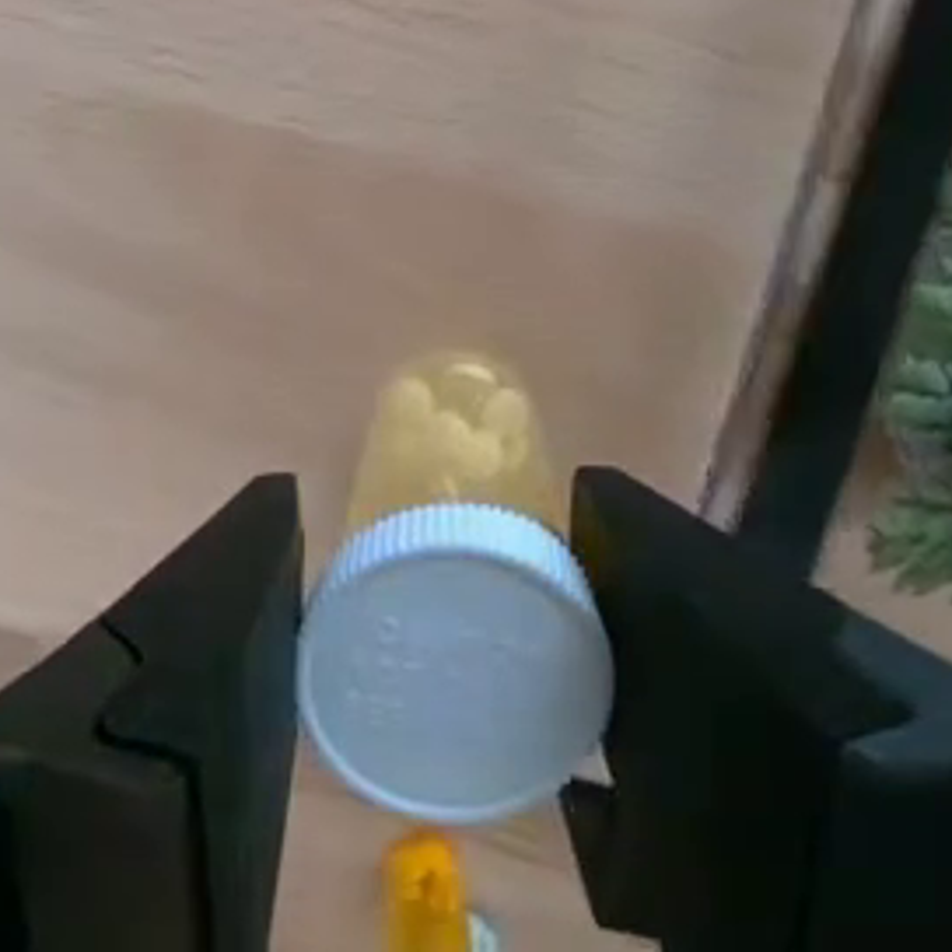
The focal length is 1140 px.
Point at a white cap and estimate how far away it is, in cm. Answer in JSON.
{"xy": [453, 659], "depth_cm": 8.9}
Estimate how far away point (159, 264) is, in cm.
15.7
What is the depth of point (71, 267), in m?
0.157
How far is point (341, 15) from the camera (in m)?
0.151
